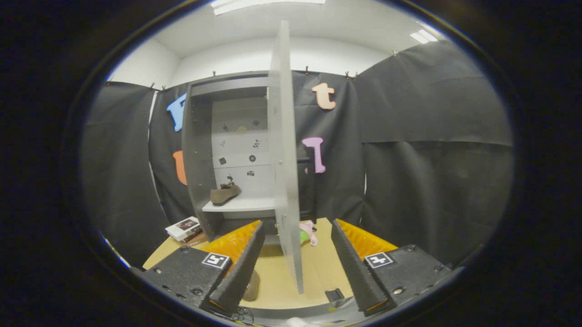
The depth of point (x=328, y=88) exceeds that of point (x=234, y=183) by thirty-five centimetres.
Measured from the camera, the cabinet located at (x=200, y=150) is fifty-seven centimetres away.
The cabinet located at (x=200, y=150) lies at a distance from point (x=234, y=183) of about thirty centimetres.
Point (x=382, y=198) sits ninety-eight centimetres from the camera.
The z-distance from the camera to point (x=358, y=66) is one hundred ten centimetres.
